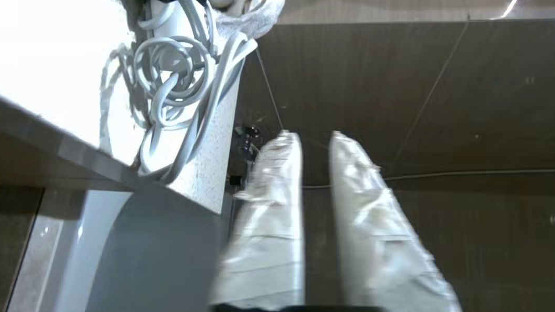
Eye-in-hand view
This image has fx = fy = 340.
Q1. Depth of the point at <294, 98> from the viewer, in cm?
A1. 68.6 cm.

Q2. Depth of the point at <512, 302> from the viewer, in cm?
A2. 106.2 cm.

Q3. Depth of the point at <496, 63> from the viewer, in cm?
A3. 52.3 cm.

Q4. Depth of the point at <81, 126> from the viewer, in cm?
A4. 19.1 cm.

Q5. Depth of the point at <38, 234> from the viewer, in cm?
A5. 46.5 cm.

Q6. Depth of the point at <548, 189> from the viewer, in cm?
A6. 106.8 cm.

